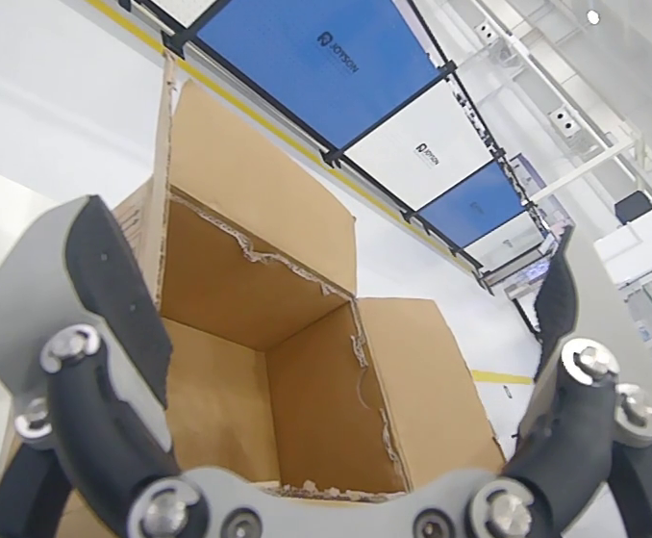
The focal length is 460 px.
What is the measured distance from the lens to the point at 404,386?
1.827ft

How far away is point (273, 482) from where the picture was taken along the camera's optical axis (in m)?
0.548

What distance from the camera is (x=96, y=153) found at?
4.759 ft

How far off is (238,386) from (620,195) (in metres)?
6.853

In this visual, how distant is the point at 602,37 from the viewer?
6.022 m

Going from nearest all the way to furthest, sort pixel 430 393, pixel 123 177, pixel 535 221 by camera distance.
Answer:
pixel 430 393
pixel 123 177
pixel 535 221

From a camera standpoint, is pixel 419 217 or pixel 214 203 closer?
pixel 214 203

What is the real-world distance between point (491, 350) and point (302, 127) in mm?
2742

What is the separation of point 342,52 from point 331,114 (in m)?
0.467

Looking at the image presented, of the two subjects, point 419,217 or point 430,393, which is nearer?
point 430,393

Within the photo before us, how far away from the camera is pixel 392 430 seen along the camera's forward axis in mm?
509

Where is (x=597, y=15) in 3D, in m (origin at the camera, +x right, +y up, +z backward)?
(3.877, 3.577, -5.939)

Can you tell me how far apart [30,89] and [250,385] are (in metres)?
1.304

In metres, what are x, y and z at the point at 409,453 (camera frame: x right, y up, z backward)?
(0.088, -0.192, -0.503)

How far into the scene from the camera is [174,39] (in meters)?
2.193

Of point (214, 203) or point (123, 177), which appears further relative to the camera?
point (123, 177)

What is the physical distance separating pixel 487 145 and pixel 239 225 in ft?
12.376

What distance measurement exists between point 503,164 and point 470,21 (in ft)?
10.971

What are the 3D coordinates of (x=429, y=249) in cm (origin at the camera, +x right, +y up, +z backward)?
(100.9, 19.0, -445.6)

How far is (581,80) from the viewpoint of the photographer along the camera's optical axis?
245.83 inches

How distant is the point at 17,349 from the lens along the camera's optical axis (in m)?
0.087

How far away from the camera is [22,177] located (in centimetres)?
118.2

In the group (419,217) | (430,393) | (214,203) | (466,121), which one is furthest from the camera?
(419,217)
